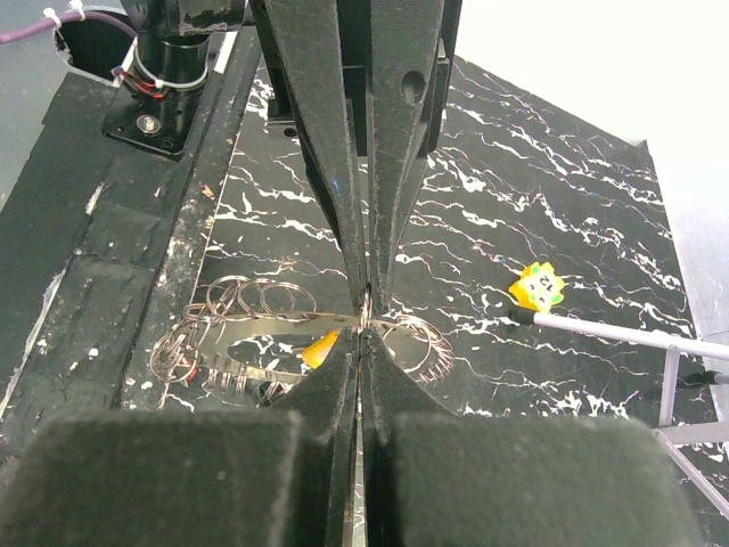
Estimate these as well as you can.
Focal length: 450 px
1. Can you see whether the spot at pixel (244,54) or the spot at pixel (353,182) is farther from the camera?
spot at pixel (244,54)
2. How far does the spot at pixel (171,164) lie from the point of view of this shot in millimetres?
417
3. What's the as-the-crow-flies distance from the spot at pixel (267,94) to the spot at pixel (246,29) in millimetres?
96
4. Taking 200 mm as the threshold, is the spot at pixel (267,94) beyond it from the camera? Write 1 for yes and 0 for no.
1
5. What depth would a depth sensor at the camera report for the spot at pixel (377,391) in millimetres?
90
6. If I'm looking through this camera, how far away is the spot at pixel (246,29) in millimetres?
517
